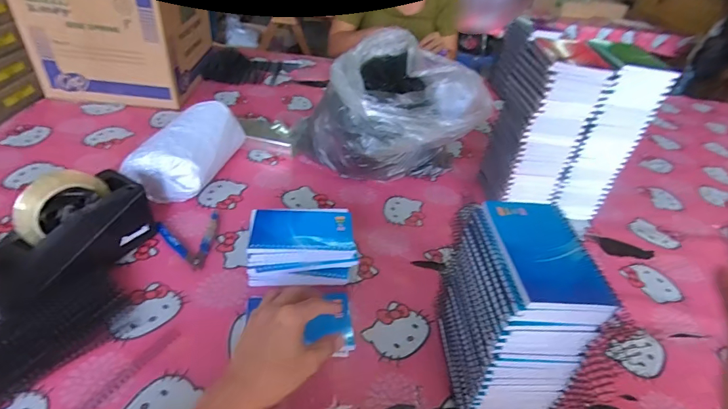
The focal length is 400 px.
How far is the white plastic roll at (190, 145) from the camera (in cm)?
68.4
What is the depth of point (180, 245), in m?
0.583
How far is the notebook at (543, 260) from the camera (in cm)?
36.8
